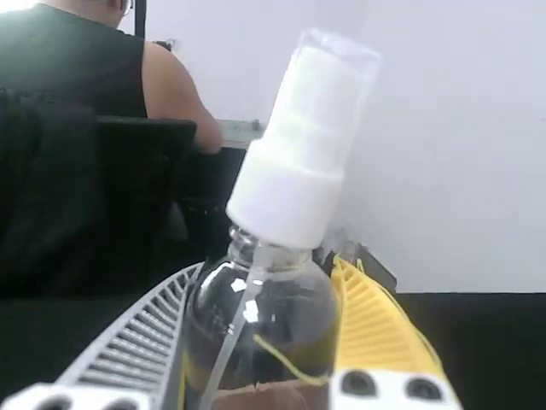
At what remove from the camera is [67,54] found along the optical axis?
0.64 m

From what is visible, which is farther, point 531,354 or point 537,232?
point 537,232

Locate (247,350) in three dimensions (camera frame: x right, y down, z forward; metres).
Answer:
(-0.004, 0.036, 0.094)

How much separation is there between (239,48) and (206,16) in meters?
0.19

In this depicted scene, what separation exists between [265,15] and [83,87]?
1.16m

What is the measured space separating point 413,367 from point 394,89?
127.7 centimetres

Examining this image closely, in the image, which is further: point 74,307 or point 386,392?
point 74,307

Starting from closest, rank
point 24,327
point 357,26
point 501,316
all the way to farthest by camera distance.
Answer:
point 24,327 < point 501,316 < point 357,26

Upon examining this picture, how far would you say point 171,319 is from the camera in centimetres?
9.9

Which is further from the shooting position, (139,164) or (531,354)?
(139,164)

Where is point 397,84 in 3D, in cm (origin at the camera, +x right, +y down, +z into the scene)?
(42.2, -36.0, 122.4)

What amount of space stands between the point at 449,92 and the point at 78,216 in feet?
3.05

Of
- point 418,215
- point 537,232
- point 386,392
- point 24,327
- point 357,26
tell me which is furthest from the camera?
point 357,26

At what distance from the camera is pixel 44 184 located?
513mm

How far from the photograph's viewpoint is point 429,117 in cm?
107.9

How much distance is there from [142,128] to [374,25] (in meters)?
1.07

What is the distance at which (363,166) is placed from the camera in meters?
1.40

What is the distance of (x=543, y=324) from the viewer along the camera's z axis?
1.549 ft

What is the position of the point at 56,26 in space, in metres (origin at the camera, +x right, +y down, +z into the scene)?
(-0.339, -0.284, 0.639)

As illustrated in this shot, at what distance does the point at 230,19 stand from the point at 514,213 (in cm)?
131.7

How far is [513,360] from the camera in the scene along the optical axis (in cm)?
40.2

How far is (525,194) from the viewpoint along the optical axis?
2.610ft

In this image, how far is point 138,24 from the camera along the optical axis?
1.49 metres
